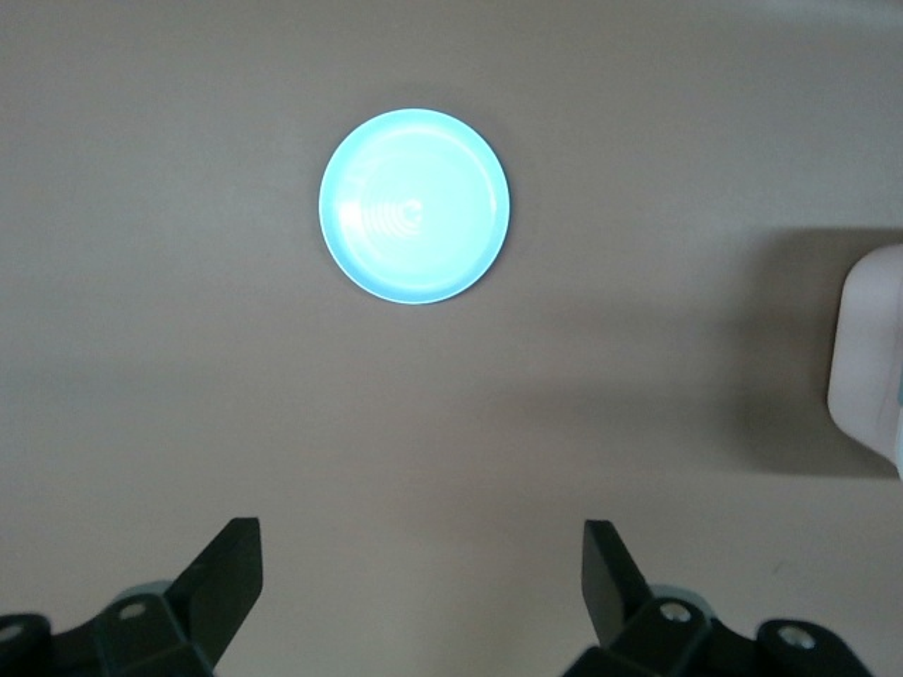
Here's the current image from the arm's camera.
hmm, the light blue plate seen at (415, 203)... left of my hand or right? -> left
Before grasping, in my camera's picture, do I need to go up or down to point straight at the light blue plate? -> up
